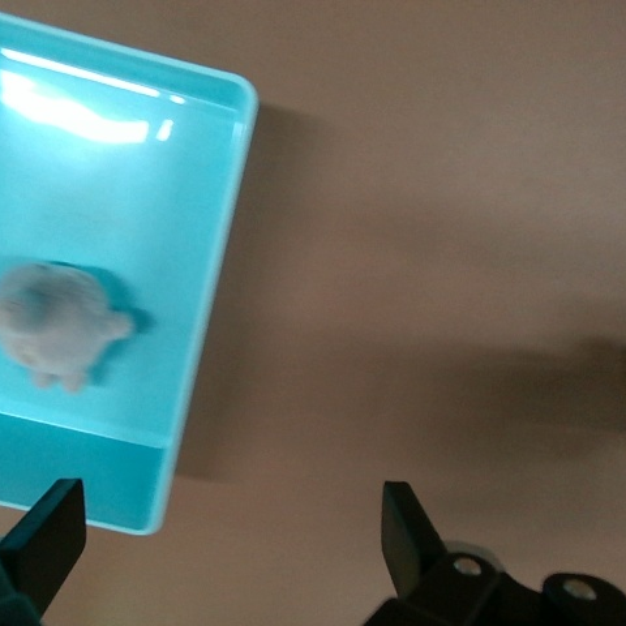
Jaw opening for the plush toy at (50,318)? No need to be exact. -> roughly 9 cm
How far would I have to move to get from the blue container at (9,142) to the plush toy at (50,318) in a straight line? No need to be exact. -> Somewhere around 14 cm.
